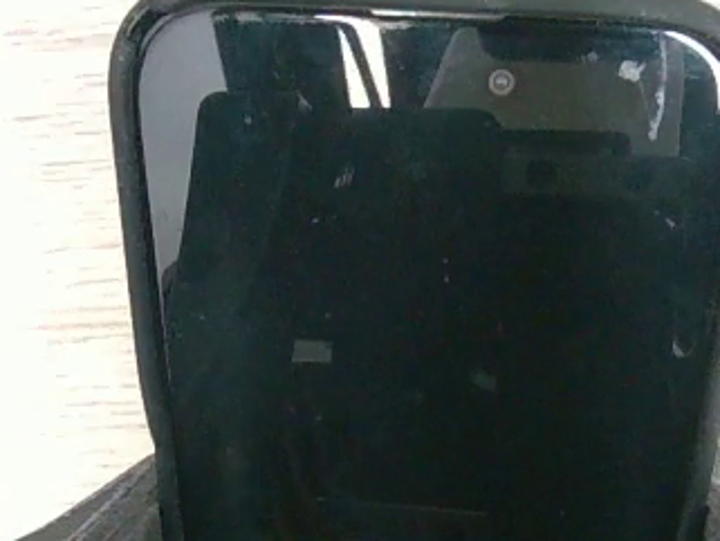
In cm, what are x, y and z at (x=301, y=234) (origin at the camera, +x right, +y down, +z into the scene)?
(-0.7, -0.4, 10.8)

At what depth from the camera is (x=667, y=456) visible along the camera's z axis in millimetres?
109

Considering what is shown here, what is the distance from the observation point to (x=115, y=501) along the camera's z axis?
0.122 m

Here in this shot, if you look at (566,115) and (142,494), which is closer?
(566,115)

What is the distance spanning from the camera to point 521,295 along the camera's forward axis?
10.6 centimetres

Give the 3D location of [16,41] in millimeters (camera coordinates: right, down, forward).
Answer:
(-77, -51, 213)

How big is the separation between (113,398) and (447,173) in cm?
13.9

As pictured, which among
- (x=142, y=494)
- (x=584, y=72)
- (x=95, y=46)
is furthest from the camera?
(x=95, y=46)

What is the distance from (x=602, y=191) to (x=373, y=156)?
2.7cm

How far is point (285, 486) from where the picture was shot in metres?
0.118

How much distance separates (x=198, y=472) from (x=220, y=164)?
42 millimetres

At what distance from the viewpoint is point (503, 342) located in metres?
0.108

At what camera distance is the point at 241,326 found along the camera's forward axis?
11.2 centimetres

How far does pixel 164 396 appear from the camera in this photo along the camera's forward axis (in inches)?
4.63

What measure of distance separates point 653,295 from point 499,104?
0.096ft

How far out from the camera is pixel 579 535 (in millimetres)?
113

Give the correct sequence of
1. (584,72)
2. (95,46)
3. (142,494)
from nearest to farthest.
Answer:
(584,72), (142,494), (95,46)

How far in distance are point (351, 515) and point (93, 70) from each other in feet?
0.450

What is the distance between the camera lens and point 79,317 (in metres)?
0.215

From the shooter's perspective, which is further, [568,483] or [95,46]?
[95,46]

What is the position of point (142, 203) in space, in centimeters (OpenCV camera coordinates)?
(-2.6, -0.8, 11.1)

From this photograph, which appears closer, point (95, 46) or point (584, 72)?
point (584, 72)

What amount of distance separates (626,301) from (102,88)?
14.8 cm
